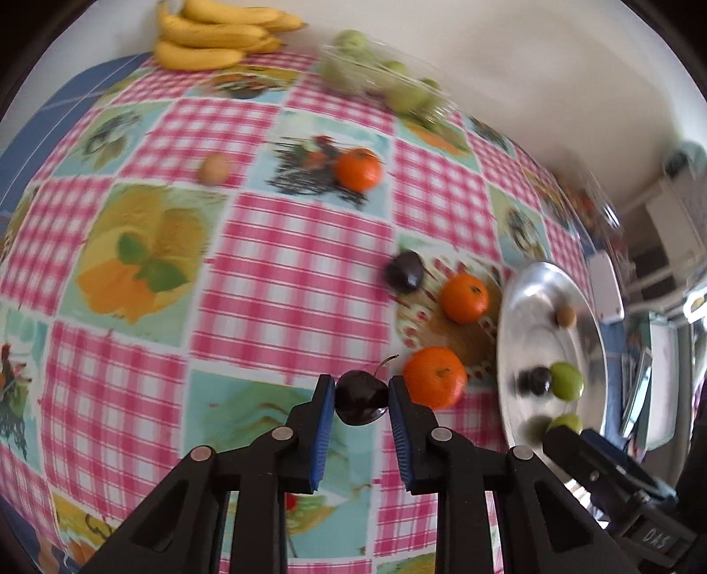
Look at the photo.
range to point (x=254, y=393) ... 140 millimeters
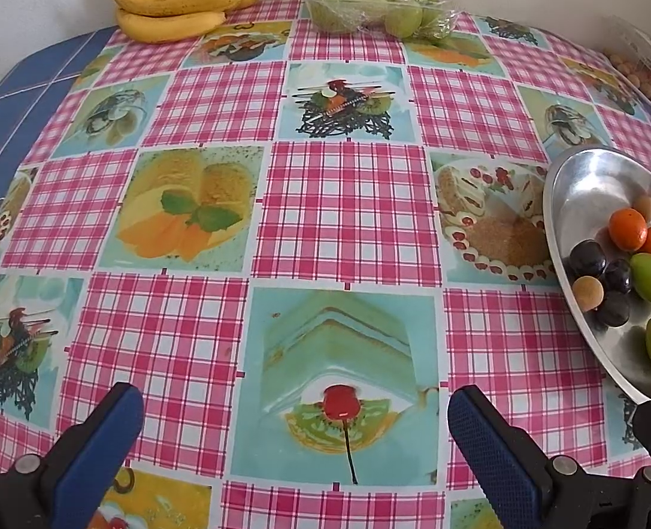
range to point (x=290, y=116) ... 303 millimeters
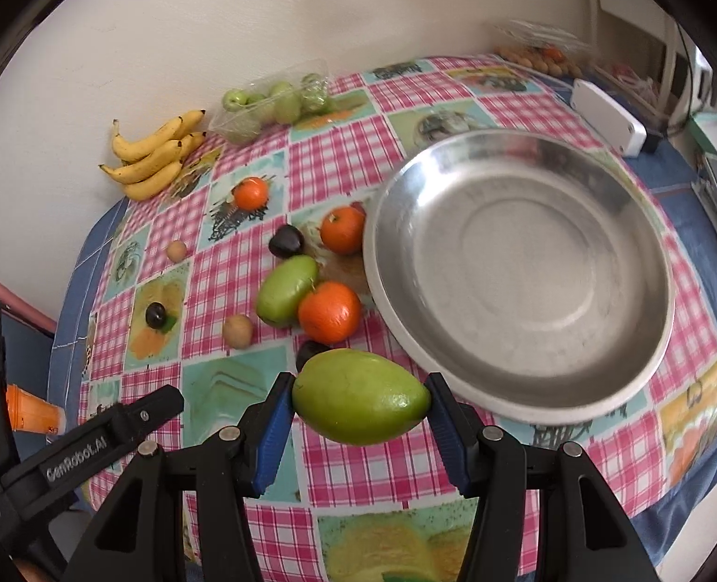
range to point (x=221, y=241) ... 278 millimeters
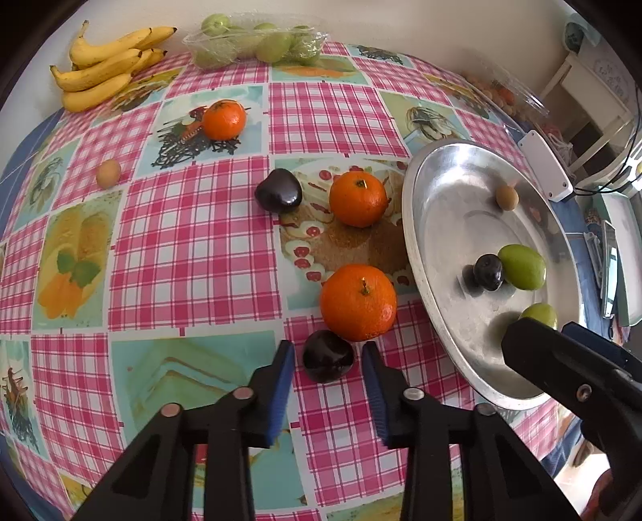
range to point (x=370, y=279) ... 117 millimeters
